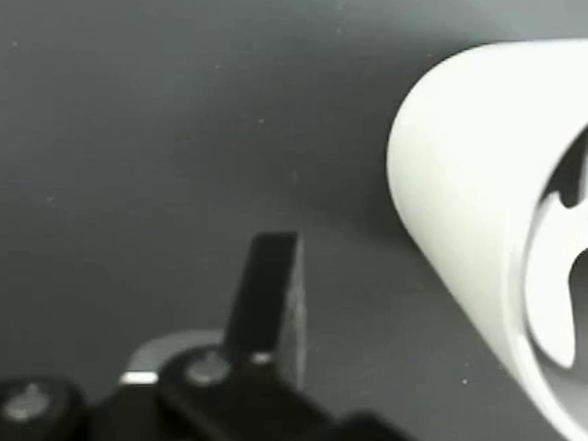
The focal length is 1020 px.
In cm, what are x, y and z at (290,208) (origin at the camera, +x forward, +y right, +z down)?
(30.0, -0.1, -0.4)

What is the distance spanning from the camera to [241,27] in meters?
0.29

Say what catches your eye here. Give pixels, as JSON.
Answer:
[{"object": "spoon", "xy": [556, 276]}]

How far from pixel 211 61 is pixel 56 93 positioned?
0.140 feet

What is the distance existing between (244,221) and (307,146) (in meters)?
0.03

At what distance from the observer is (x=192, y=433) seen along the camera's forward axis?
0.365 ft

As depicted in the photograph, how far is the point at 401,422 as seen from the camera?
321 mm

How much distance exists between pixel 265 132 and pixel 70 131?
0.176ft

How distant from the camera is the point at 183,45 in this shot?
285mm

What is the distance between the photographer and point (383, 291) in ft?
1.02

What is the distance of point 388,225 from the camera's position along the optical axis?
12.02 inches

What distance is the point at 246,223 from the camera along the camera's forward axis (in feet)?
0.98

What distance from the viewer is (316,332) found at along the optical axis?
310 millimetres

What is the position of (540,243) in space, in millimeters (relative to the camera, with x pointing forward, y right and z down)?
(198, 49, 5)

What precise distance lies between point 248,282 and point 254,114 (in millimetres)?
154
